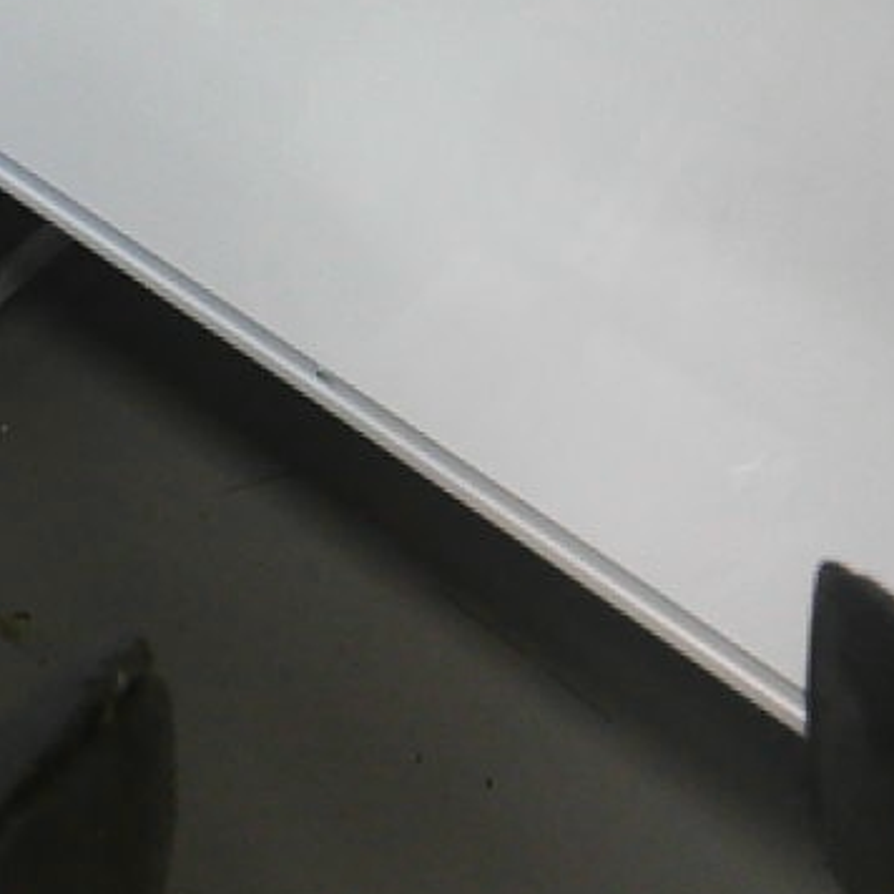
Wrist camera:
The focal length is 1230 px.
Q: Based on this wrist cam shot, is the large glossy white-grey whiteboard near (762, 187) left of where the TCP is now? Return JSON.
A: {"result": false}
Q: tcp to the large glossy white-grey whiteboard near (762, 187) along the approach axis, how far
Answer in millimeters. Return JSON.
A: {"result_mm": 331}
